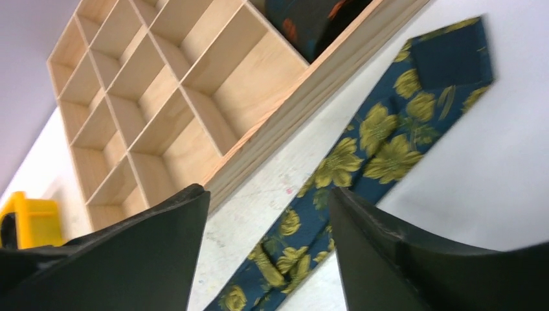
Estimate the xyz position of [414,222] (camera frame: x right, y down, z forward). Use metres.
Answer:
(0.107, 0.051, 0.210)

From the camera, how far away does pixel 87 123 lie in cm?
40.1

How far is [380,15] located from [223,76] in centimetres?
17.8

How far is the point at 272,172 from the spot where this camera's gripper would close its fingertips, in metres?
0.134

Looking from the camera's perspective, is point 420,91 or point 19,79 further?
point 19,79

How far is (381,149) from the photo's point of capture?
221mm

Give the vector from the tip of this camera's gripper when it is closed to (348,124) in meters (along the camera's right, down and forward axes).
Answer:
(0.068, -0.045, 0.090)

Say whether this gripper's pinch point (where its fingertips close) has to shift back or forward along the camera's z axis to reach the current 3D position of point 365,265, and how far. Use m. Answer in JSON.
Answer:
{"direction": "back", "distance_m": 0.058}

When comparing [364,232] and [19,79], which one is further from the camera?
[19,79]

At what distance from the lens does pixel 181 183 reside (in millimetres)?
346

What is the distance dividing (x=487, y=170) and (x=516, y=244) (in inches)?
1.95

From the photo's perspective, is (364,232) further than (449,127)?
No

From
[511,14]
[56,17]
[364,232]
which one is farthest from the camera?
[56,17]

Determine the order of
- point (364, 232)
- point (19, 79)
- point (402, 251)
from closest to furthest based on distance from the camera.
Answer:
point (402, 251), point (364, 232), point (19, 79)

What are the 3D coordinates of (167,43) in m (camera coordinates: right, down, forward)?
(-0.136, -0.145, 0.361)

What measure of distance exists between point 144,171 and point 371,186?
0.255 metres

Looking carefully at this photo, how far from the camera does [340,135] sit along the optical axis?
251mm

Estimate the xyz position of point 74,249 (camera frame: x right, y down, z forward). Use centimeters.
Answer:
(-4.4, 2.1, 6.1)

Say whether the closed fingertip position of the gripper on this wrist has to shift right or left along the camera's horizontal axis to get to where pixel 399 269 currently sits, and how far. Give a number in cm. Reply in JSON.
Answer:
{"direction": "right", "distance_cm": 3.4}

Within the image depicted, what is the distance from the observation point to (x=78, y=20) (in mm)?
469

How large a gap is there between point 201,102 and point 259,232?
15.2 cm

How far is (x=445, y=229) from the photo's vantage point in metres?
0.199

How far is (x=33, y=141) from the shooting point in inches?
24.56

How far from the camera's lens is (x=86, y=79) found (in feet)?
1.516

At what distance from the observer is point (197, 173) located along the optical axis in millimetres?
334

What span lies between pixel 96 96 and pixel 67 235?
248mm

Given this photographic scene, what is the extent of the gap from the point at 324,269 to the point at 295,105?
14.3 centimetres
